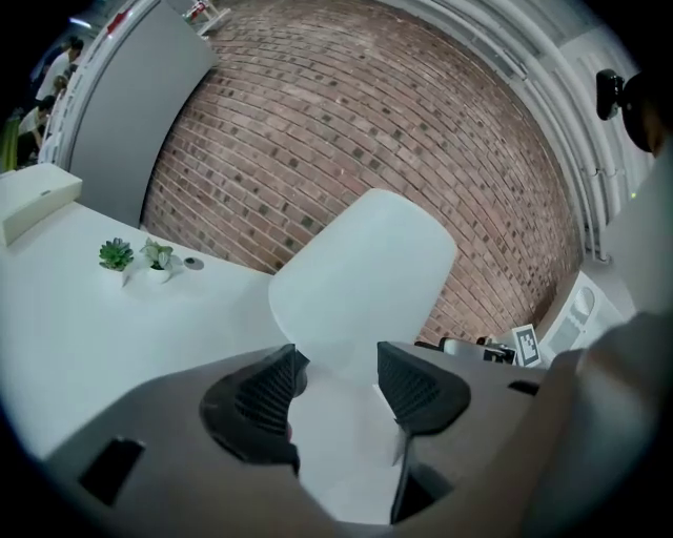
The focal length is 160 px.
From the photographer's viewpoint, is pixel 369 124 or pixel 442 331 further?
pixel 442 331

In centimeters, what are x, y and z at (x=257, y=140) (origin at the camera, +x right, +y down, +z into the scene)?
(-36.0, -56.9, 55.0)

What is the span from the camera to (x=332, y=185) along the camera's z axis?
0.605m

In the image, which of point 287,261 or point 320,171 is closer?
point 320,171

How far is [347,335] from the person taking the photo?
0.459ft

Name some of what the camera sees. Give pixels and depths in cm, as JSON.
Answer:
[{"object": "shade", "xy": [363, 272], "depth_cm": 14.0}]

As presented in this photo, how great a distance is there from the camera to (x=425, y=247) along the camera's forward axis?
0.137 m

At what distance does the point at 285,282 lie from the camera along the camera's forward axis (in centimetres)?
16.5

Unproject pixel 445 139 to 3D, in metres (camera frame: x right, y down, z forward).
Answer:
(0.489, -0.587, 0.522)

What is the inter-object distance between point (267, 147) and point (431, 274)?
0.784 m

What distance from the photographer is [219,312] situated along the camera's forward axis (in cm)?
30.3

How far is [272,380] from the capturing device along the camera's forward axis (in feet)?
0.206

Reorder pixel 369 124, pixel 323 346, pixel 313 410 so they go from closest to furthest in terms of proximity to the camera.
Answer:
pixel 323 346 < pixel 313 410 < pixel 369 124

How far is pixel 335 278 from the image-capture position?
0.143 metres

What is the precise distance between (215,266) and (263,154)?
51.7cm

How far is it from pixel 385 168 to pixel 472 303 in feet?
2.812

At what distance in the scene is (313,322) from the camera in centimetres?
13.9

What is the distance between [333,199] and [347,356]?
605 millimetres
